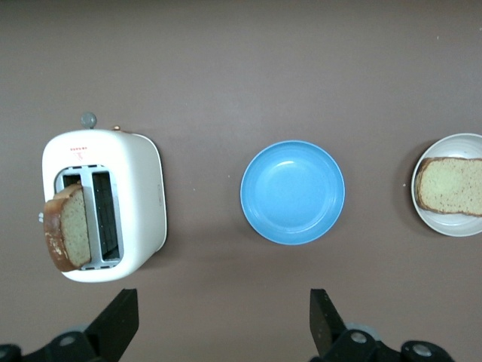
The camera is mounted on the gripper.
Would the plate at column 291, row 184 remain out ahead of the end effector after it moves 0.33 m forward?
Yes

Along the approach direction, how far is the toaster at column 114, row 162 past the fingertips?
25 cm

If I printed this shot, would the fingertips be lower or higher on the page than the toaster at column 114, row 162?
Lower

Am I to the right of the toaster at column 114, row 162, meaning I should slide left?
Yes

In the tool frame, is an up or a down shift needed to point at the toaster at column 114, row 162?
Up

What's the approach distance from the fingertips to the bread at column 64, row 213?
19 cm

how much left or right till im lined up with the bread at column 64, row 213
Left 21 cm

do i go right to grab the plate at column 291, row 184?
Yes

